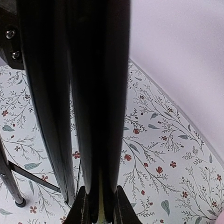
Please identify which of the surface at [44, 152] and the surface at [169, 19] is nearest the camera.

Closer: the surface at [44, 152]

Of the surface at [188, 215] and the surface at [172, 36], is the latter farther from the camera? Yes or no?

yes

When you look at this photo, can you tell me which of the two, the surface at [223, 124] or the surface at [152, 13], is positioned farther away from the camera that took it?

I'd go with the surface at [152, 13].

